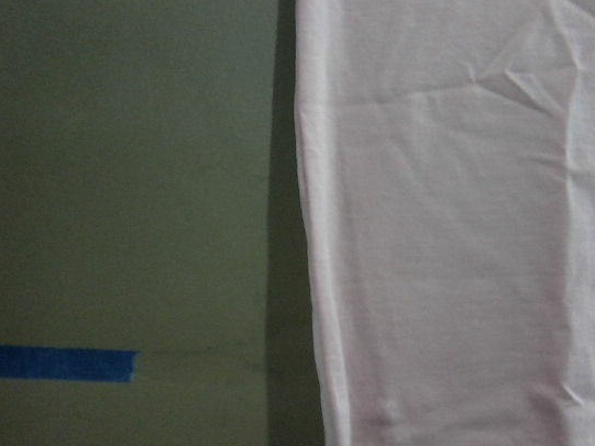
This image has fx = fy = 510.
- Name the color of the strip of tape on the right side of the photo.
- The tape is on the left; it's blue.
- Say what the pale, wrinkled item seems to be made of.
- Thin woven or knit fabric
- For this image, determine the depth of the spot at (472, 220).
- roughly 18.0 cm
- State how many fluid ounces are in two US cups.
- 16 fluid ounces
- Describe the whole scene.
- A pale pinkish cloth with some creases lies over the right side of a dull greenish-gray surface. A short strip of blue tape is stuck to the surface at the lower left, and the cloth's edge casts a dark shadow. The lighting is dim.
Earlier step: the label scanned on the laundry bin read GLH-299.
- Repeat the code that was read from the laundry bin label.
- The laundry bin label read GLH-299.
